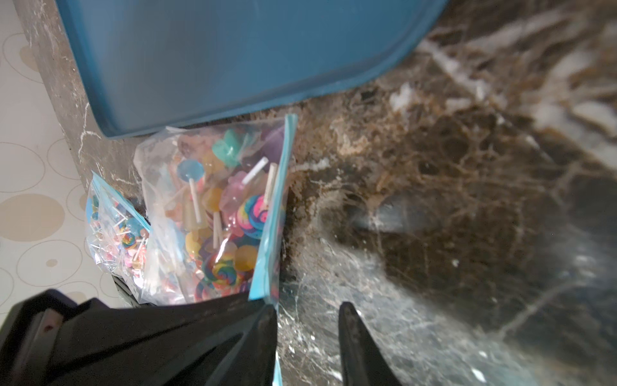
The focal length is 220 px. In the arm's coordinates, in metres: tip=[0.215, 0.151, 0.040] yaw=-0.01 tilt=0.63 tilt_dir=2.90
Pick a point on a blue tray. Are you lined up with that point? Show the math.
Blue tray: pixel (178, 62)
Going straight down, the gripper lands at: (342, 273)
Offset right in the image ≈ -0.126 m
Offset up in the image ≈ 0.109 m
Image right, in the arm's axes = (cos(yaw), sin(yaw)) = (cos(-0.01), sin(-0.01)) = (1.000, -0.010)
Image up, in the arm's axes = (-sin(yaw), cos(yaw)) = (0.010, 1.000)
Move = offset right × image right + offset up × image up = -0.126 × (1.000, -0.010) + 0.109 × (0.010, 1.000) = (-0.125, 0.110) m
Goal = tip + move = (0.215, 0.151) + (-0.125, 0.110) = (0.090, 0.261) m
Length of the move = √((-0.125)² + 0.110²) = 0.167 m
Lined up (within 0.02 m)? 0.167 ≥ 0.02, so no
